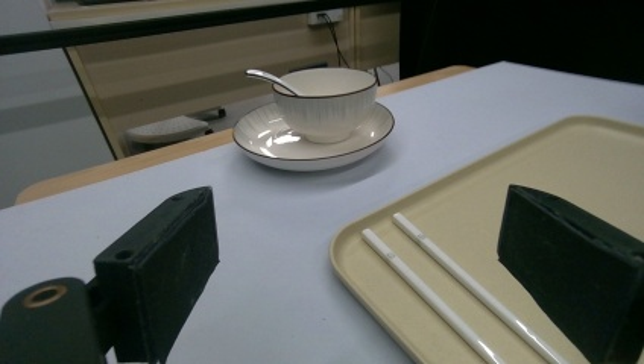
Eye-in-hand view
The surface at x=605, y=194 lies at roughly 27.4 cm from the camera.
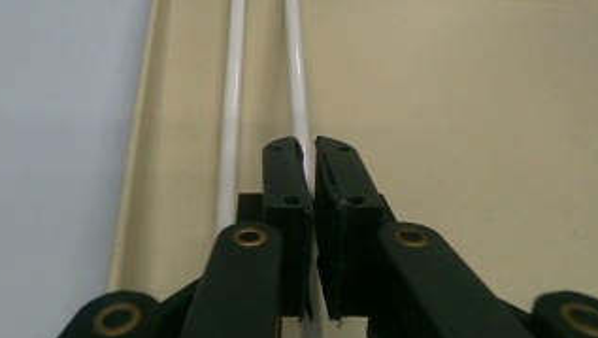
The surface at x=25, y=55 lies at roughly 15.4 cm from the camera.
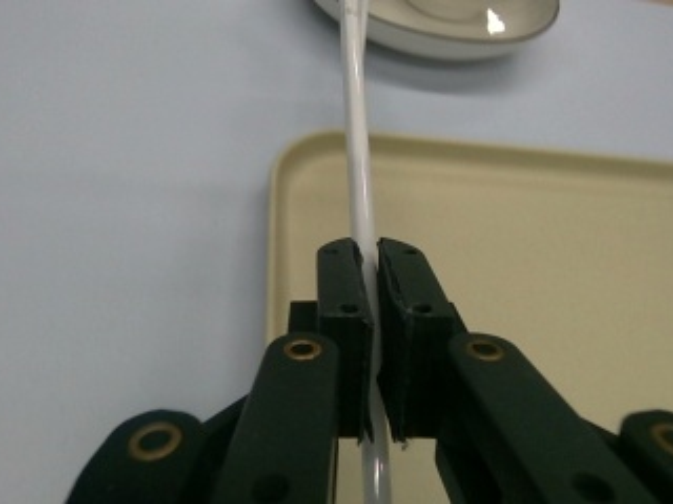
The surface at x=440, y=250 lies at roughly 19.6 cm from the camera.
